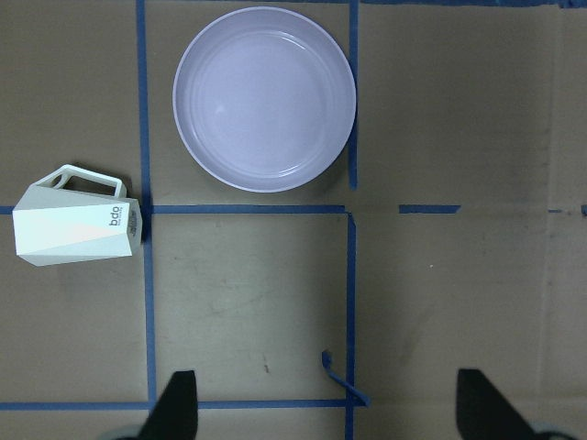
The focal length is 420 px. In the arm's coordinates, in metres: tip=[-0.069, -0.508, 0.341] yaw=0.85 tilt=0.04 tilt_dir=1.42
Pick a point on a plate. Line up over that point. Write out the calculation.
Plate: at (266, 95)
Where the gripper would land: (296, 246)
Offset right in the picture: about -0.032 m
Offset up in the picture: about 0.174 m
Picture right, in the arm's axes = (cos(yaw), sin(yaw)) = (cos(0.85), sin(0.85)) = (0.660, 0.751)
Picture up, in the arm's axes = (-sin(yaw), cos(yaw)) = (-0.751, 0.660)
Move = offset right * picture right + offset up * picture up = -0.032 * (0.660, 0.751) + 0.174 * (-0.751, 0.660) = (-0.152, 0.091) m
Goal = tip + move = (-0.069, -0.508) + (-0.152, 0.091) = (-0.221, -0.417) m
Distance to move = sqrt((-0.152)^2 + 0.091^2) = 0.177 m
Lined up to begin with (within 0.02 m)? 0.177 >= 0.02, so no
